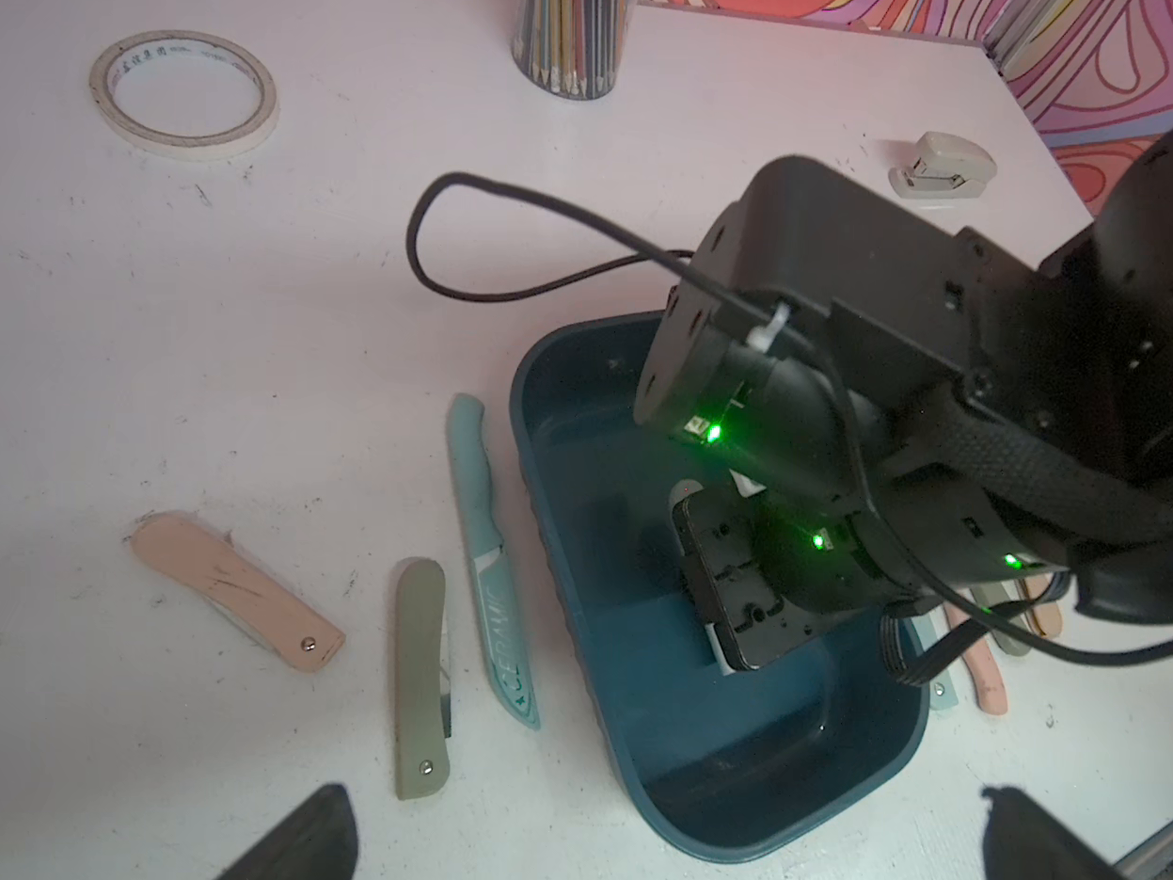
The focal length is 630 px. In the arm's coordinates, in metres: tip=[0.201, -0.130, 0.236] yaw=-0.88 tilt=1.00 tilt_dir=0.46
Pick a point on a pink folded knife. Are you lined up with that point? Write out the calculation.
Pink folded knife: at (240, 586)
Spot straight below the gripper: (494, 823)
Gap right in the picture ≈ -0.122 m
Gap up in the picture ≈ 0.088 m
Picture right, in the arm's axes = (cos(yaw), sin(yaw)) = (cos(-0.88), sin(-0.88)) = (0.637, -0.771)
Picture up, in the arm's axes = (-sin(yaw), cos(yaw)) = (0.771, 0.637)
Move = gap right × picture right + gap up × picture up = -0.122 × (0.637, -0.771) + 0.088 × (0.771, 0.637) = (-0.010, 0.150) m
Target = tip + move = (0.201, -0.130) + (-0.010, 0.150) = (0.191, 0.020) m
Distance to move = √((-0.010)² + 0.150²) = 0.150 m
Lined up (within 0.02 m)? 0.150 ≥ 0.02, so no
